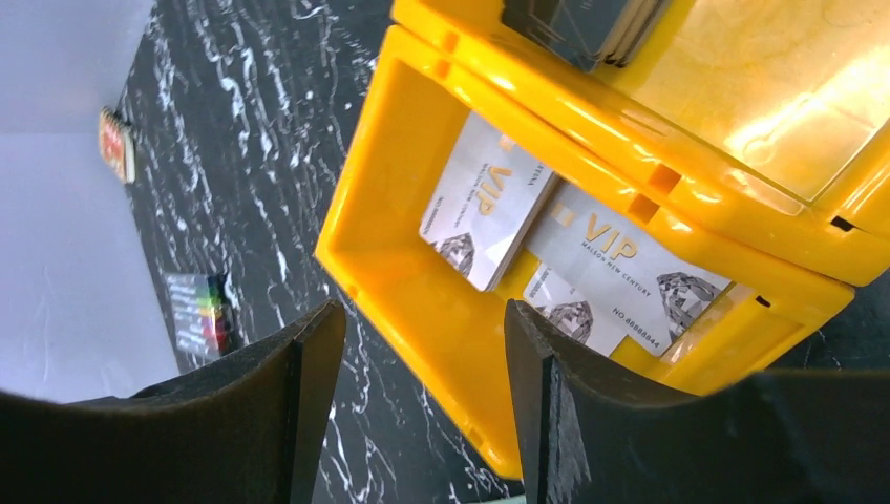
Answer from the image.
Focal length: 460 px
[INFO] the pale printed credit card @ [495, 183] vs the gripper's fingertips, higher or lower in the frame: Higher
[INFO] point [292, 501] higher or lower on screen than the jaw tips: Lower
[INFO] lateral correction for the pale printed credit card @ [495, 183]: Right
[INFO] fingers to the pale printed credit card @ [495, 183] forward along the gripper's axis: 3.4 inches
